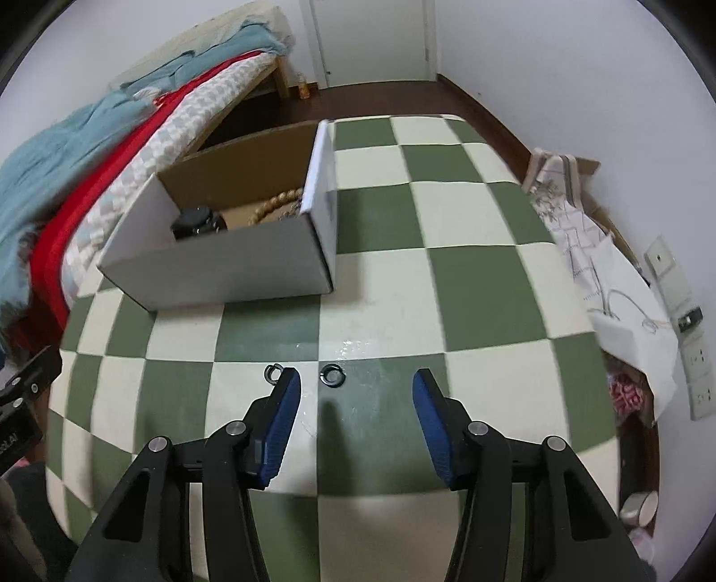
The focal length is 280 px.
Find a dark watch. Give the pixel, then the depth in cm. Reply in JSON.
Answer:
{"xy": [196, 222], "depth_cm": 16.5}

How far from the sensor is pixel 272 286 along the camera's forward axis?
6.96 inches

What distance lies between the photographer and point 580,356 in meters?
0.140

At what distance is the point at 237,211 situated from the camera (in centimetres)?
24.7

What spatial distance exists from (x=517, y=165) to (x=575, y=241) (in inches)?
27.99

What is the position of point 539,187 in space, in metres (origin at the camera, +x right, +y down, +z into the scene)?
(0.432, -0.275, 0.500)

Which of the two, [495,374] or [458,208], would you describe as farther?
[458,208]

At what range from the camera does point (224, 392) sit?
159 millimetres

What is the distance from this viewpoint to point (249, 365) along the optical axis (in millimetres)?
167

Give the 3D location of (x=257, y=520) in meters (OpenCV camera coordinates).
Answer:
(-0.058, 0.127, 0.116)

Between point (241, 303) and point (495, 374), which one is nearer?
point (495, 374)

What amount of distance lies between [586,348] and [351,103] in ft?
6.078

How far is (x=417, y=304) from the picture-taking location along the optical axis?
17.6 centimetres

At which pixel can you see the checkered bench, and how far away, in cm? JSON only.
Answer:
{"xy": [470, 290], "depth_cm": 17.6}

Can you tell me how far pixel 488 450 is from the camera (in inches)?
2.39

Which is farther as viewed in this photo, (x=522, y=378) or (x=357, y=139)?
(x=357, y=139)

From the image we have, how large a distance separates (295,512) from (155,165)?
2.215ft

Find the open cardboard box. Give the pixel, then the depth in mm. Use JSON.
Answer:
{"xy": [215, 272], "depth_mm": 160}

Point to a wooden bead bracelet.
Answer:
(272, 204)

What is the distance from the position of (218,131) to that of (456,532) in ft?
7.136

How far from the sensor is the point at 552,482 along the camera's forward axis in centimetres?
4.5
